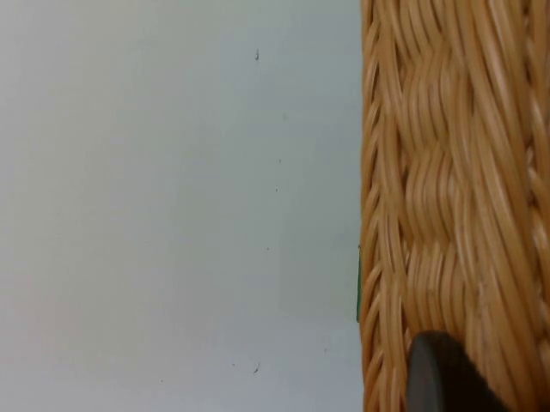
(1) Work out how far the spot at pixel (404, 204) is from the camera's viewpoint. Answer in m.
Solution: Approximately 0.123 metres.
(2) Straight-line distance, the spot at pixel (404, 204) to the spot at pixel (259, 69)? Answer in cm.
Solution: Approximately 21.6 centimetres.
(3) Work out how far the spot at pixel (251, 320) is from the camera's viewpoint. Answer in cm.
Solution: Approximately 30.1 centimetres.
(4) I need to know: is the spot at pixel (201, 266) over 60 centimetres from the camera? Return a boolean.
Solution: False
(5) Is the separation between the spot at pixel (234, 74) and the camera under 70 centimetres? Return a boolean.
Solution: True
